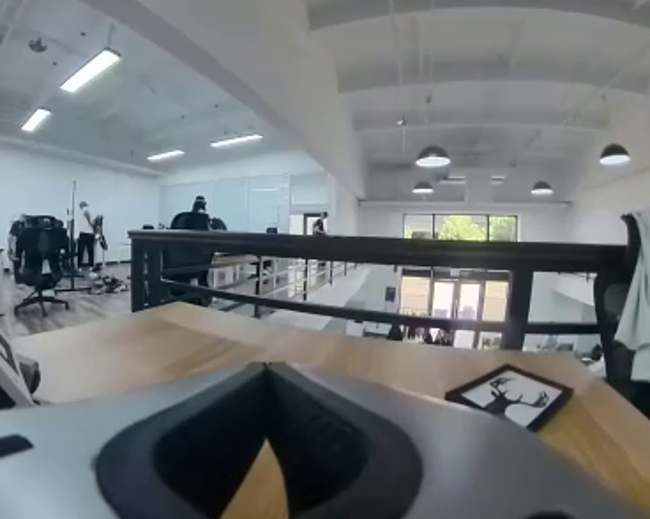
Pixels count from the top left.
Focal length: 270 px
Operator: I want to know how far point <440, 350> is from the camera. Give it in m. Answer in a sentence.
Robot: Along the camera's viewing axis, point <440, 350> is 0.634 meters out.
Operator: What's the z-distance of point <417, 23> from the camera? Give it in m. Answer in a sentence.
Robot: The range from the camera to point <417, 23> is 2.597 meters.
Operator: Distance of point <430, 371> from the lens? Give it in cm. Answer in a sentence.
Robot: Seen from the camera, point <430, 371> lies at a depth of 52.8 centimeters.
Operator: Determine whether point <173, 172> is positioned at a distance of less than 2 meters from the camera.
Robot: no
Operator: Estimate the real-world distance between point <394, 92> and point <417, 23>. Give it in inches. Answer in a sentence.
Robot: Taking depth into account, point <394, 92> and point <417, 23> are 55.1 inches apart.
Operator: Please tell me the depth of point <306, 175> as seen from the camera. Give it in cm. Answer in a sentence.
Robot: The distance from the camera to point <306, 175> is 503.4 centimeters.
